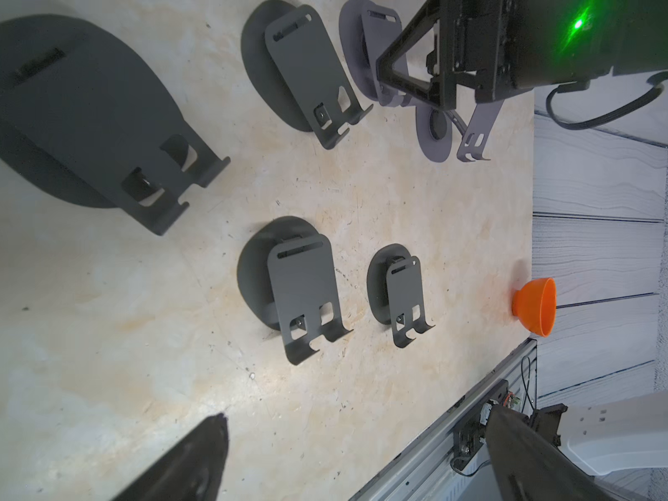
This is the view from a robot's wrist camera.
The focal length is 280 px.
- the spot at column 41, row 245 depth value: 14.5cm
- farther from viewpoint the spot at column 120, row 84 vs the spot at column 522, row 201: The spot at column 522, row 201
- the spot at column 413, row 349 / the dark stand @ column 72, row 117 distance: 34.1cm
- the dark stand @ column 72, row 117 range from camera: 13.9cm
